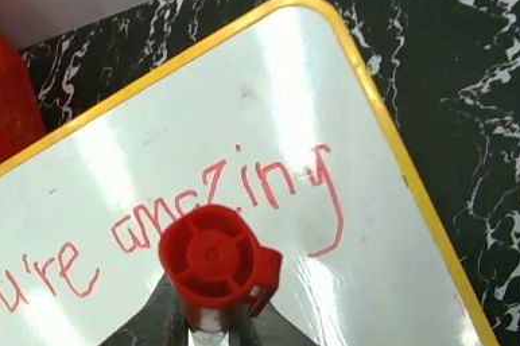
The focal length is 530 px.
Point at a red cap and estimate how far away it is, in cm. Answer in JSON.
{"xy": [216, 261], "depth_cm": 7.4}
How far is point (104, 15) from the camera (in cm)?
67.2
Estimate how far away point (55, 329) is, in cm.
30.2
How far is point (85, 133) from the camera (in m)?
0.283
